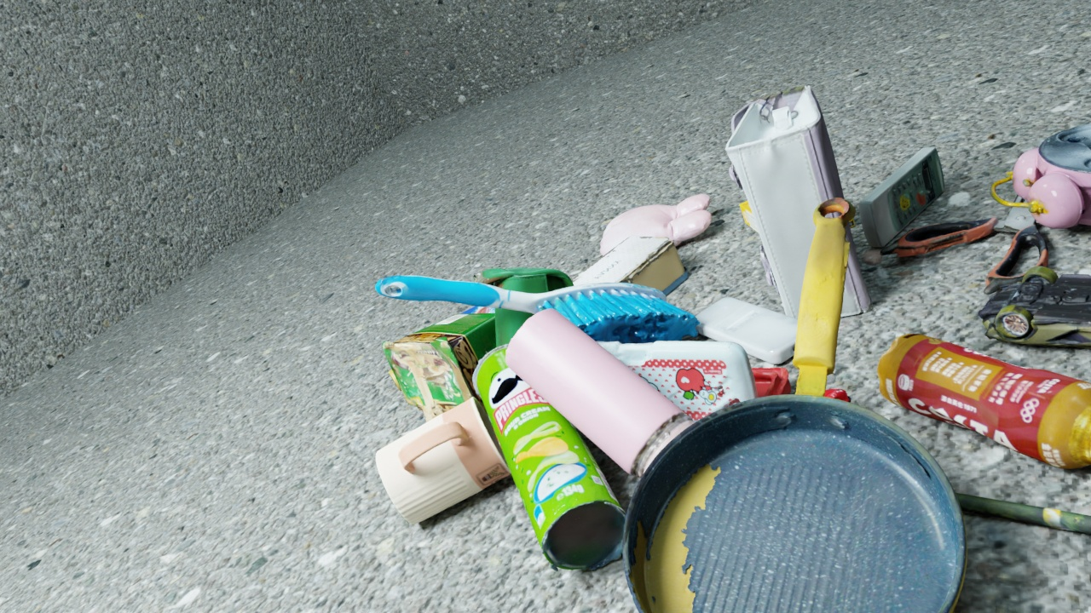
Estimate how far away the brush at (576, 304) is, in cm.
78.3
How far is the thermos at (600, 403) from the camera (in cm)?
63.6
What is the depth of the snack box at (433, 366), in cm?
88.5
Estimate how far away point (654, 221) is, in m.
1.042
